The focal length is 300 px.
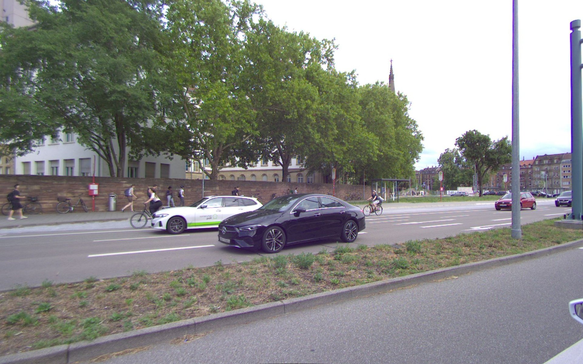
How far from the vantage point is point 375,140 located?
3488 cm

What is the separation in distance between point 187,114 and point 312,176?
133 ft

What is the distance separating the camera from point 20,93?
52.6ft

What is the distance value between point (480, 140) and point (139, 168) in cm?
4927

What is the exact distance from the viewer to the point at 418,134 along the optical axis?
48.9 metres

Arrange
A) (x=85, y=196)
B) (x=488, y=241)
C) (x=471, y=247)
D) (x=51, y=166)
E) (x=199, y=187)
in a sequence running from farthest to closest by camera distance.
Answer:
(x=51, y=166) > (x=199, y=187) > (x=85, y=196) > (x=488, y=241) > (x=471, y=247)

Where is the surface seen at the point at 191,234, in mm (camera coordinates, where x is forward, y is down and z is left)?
(10308, 1686, 3530)

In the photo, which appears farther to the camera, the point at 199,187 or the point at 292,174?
the point at 292,174

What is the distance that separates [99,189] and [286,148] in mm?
19303

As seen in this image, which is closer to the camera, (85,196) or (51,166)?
(85,196)

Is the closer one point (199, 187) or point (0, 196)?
point (0, 196)

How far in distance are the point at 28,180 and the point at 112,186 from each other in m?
4.34

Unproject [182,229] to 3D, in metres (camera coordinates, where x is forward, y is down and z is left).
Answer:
(12.12, 1.76, 4.49)

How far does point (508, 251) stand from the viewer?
6.18m

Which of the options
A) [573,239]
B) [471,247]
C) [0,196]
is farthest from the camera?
[0,196]

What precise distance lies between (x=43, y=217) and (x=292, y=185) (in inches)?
865

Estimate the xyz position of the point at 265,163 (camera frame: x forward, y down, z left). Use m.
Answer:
(68.12, -4.42, 6.48)

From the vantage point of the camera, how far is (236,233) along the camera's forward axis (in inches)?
296

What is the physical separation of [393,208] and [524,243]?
57.4 ft

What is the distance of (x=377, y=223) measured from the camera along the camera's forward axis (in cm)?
1374

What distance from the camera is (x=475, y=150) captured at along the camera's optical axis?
48582 mm

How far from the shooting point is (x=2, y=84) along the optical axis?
52.9ft

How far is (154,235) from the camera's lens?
10141mm
